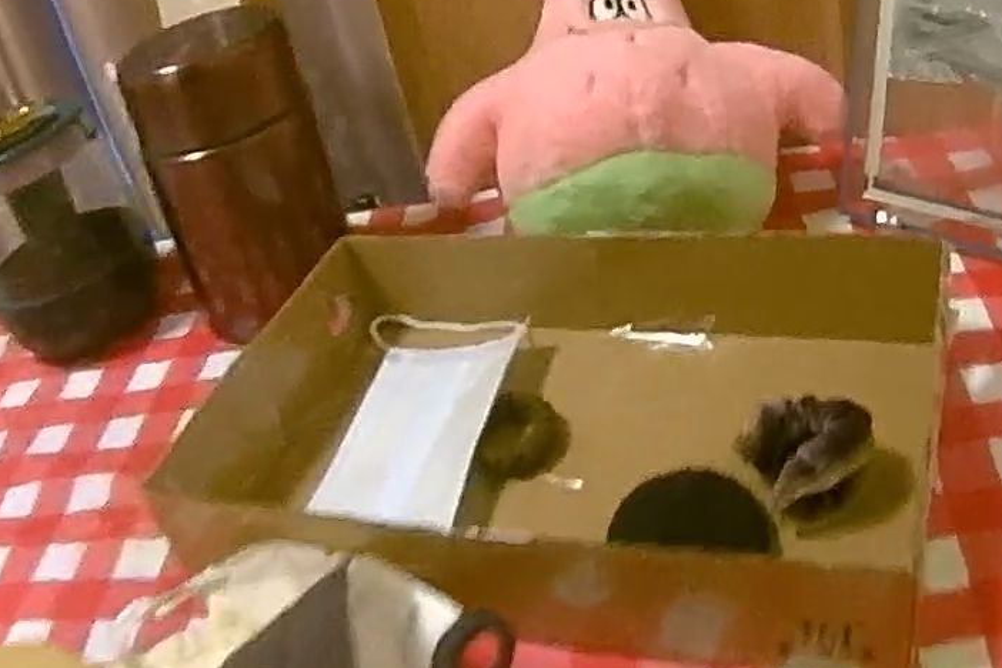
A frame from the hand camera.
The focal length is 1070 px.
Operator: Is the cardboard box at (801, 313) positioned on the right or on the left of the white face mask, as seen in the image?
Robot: right
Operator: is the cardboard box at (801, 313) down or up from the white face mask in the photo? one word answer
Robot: up
